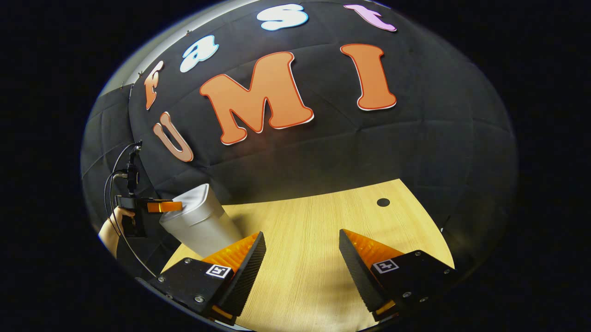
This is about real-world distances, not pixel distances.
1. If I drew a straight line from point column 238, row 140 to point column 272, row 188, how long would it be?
Roughly 28.7 cm
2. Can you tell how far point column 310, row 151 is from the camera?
Roughly 55.0 cm
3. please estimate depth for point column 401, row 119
Roughly 42.7 cm
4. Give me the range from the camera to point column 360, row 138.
Roughly 49.9 cm
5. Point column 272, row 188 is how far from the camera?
Roughly 67.0 cm
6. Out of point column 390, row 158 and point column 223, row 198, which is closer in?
Point column 390, row 158
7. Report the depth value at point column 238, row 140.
Roughly 54.0 cm
